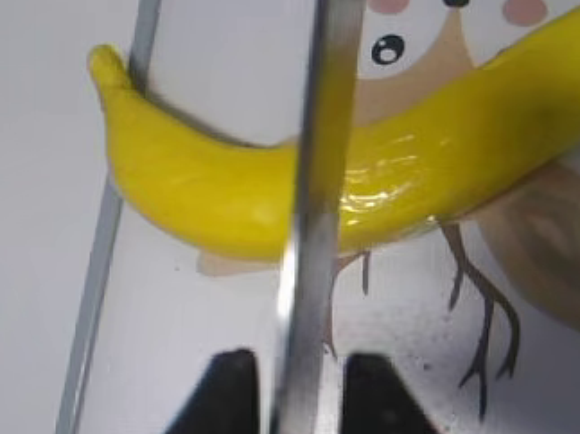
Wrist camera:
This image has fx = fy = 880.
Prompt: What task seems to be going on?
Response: A blade held by the gripper seems to be positioned over a banana to cut it.

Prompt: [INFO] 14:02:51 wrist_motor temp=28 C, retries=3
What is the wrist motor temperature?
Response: 28 C

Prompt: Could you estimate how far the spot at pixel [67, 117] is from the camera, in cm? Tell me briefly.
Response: Close to 31.4cm.

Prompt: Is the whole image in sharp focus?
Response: No, the nearest parts are blurry.

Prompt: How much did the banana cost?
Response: Can't tell from the photo.

